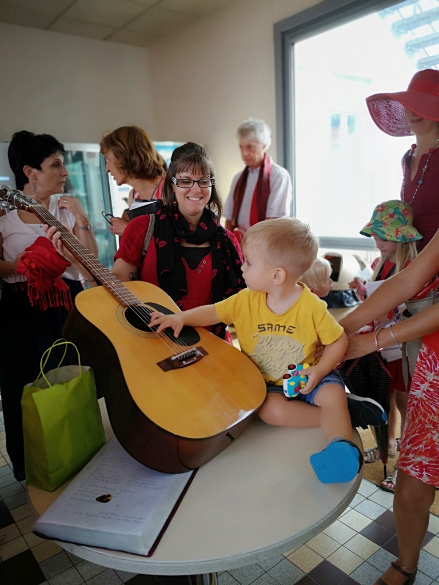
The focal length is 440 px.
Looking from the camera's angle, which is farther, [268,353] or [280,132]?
[280,132]

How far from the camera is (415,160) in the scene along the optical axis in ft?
6.12

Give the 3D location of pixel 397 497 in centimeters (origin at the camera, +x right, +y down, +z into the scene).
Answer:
(50, 58, 124)

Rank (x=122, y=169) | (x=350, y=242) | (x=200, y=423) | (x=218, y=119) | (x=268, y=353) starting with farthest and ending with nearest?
(x=218, y=119) → (x=350, y=242) → (x=122, y=169) → (x=268, y=353) → (x=200, y=423)

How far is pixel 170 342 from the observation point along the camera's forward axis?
3.64 feet

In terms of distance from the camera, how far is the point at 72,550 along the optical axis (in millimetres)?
760

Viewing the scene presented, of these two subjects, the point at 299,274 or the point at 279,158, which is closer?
the point at 299,274

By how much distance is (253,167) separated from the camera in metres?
3.74

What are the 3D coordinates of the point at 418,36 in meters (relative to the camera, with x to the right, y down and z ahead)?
(1.39, -1.79, 3.10)

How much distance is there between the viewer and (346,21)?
137 inches

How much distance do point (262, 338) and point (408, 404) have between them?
1.54ft

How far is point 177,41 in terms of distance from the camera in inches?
193

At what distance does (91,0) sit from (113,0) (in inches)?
7.6

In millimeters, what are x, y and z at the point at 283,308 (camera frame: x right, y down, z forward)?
(166, 41, 1151)

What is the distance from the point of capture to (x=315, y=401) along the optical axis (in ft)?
3.48

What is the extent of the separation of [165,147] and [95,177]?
81cm

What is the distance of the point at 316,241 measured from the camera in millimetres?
1167

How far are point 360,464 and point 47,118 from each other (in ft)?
15.9

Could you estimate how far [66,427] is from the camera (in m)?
0.94

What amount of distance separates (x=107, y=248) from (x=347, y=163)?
2.68 m

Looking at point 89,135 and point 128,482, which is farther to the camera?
point 89,135

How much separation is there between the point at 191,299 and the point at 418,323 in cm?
73

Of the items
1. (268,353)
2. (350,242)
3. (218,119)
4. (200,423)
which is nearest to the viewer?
(200,423)
